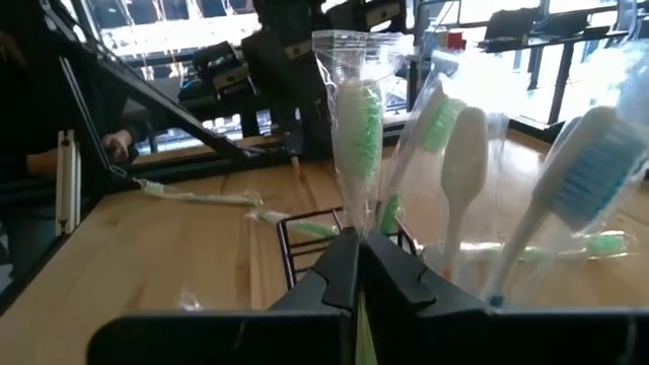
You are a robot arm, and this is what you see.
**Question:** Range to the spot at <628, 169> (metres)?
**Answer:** 0.08 metres.

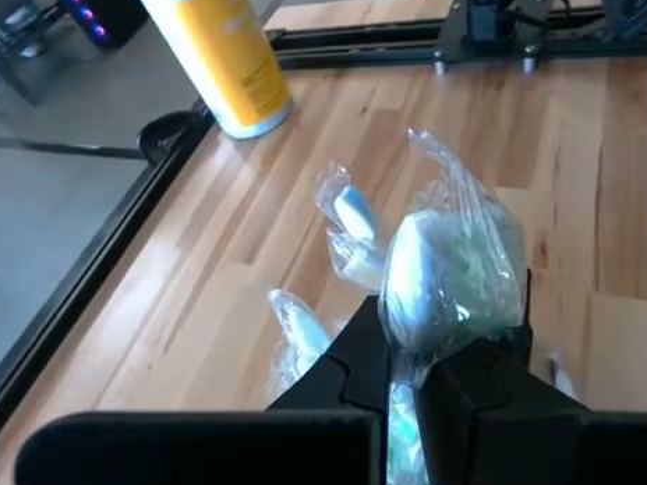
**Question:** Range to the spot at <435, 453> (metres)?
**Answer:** 0.07 metres.

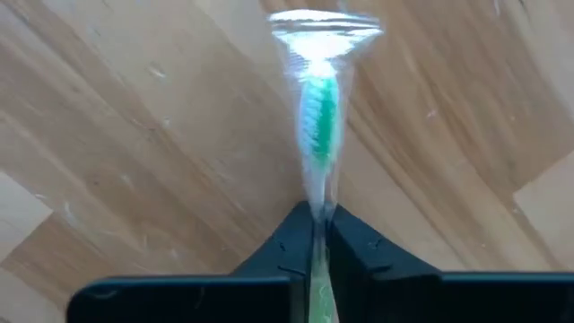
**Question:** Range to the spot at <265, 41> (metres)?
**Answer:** 0.09 metres.

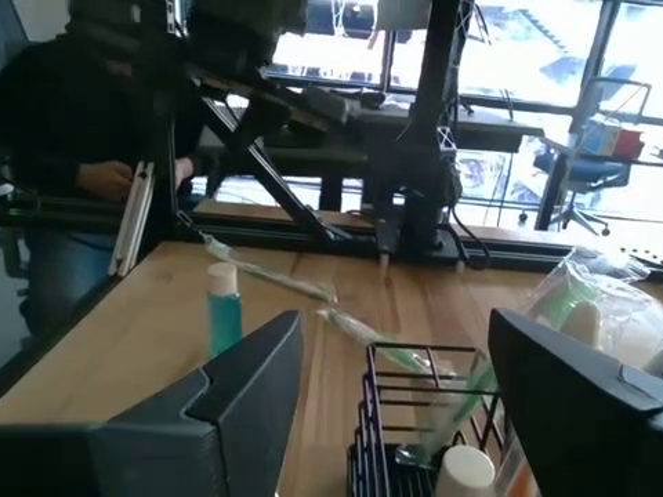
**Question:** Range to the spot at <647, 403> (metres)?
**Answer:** 0.06 metres.

